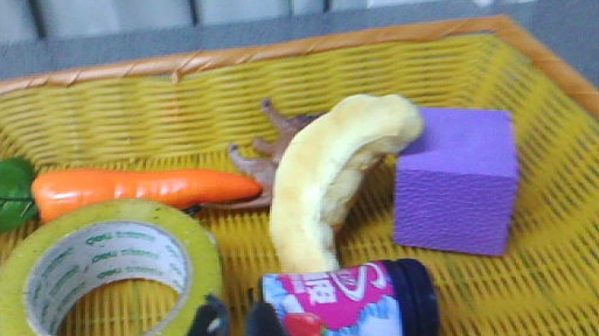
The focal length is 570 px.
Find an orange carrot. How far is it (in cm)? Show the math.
Position in the image: (60, 191)
Opposite edges: (34, 197), (248, 177)
Apparent span = √((248 - 34)² + (197 - 177)²) = 215 px
Physical span ≈ 13.4 cm
Depth = focal length × physical span / apparent span = 570 × 13.4 / 215 = 35.5 cm
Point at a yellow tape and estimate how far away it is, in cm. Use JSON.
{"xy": [102, 244], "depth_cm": 31.9}
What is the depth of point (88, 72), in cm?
40.6
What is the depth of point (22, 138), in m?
0.415
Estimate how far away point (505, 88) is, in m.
0.384
